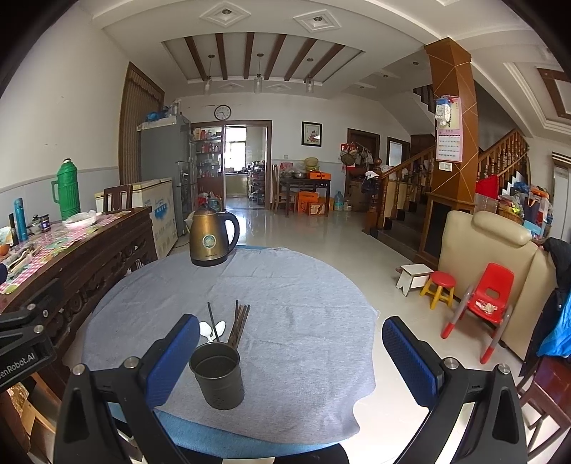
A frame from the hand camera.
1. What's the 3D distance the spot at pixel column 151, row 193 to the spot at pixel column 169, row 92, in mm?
3012
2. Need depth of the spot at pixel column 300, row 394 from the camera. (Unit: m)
0.34
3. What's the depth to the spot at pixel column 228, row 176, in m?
4.82
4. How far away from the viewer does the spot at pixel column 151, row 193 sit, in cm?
177
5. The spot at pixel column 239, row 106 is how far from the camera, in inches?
155
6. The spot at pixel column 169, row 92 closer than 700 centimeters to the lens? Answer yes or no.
Yes
